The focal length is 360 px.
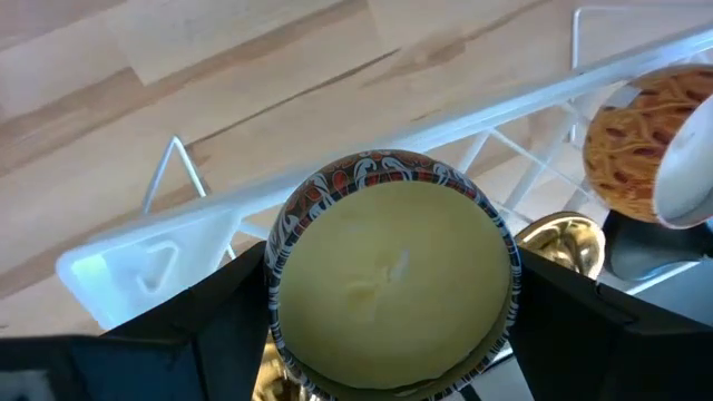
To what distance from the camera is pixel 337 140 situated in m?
0.28

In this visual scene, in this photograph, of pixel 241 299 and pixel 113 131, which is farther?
pixel 113 131

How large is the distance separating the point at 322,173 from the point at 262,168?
196 mm

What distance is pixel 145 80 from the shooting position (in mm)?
227

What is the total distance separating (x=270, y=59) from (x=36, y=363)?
23.8cm

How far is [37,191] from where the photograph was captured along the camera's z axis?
233 mm

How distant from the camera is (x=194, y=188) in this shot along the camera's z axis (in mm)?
262

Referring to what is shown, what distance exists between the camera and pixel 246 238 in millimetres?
291

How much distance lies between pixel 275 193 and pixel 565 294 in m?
0.09

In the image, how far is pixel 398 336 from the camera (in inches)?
3.54

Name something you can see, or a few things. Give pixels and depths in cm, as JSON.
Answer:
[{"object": "round candle", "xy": [391, 279], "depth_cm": 8.6}]

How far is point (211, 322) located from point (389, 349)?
0.05 metres

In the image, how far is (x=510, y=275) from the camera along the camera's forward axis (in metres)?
0.09

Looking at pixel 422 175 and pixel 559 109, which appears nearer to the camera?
pixel 422 175

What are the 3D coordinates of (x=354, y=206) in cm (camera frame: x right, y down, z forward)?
(0.0, 0.1, 7.8)

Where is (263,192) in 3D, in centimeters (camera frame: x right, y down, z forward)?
(-3.1, -0.3, 12.3)

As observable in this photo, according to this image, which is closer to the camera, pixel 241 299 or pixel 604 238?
pixel 241 299

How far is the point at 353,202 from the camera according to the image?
0.08m
